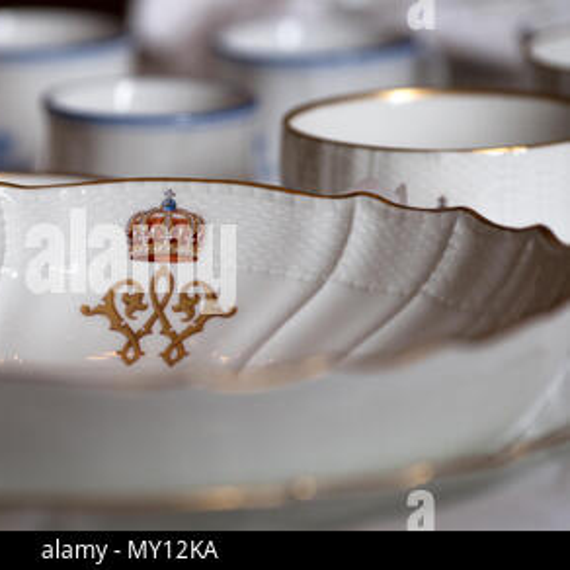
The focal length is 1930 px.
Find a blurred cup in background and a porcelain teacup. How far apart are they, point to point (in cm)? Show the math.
Blurred cup in background: at (151, 127), depth ≈ 65.3 cm
Porcelain teacup: at (12, 81), depth ≈ 75.5 cm
Offset across the image ≈ 5.9 cm
Depth offset = 75.5 − 65.3 = 10.2 cm
Total distance = √(offset across the image² + depth offset²) = √(5.9² + 10.2²) = 11.8 cm
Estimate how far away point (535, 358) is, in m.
0.426
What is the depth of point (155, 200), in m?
0.538
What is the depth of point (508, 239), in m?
0.491
